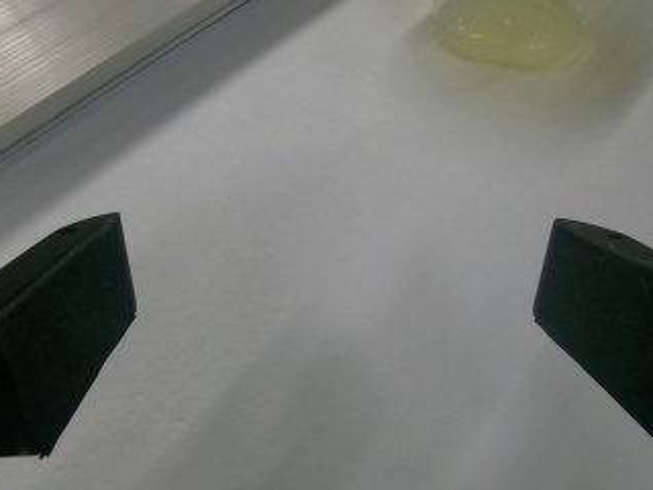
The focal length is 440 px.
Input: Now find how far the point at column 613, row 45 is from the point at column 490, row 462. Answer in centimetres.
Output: Close to 21cm.
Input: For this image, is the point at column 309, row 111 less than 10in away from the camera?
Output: yes
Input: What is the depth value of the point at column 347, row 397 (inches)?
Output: The camera is 5in from the point at column 347, row 397.
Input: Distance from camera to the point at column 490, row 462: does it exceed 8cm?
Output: yes
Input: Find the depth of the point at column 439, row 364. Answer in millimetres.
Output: About 139mm from the camera.
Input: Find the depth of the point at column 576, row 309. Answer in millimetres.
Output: Maybe 83mm.
